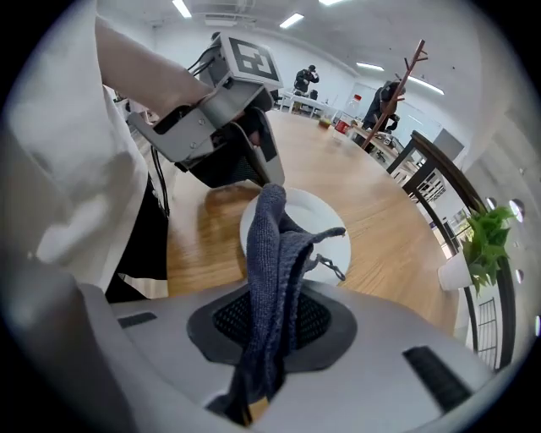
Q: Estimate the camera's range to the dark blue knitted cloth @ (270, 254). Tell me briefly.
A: Around 8.3 centimeters.
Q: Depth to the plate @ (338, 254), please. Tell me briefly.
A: Around 15.5 centimeters.
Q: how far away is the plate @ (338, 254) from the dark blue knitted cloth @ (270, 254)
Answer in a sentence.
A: I get 11.7 centimeters.
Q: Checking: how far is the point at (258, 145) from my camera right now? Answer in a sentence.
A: I'd say 13.1 centimeters.
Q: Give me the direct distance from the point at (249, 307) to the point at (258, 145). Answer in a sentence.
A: The distance is about 15.1 centimeters.
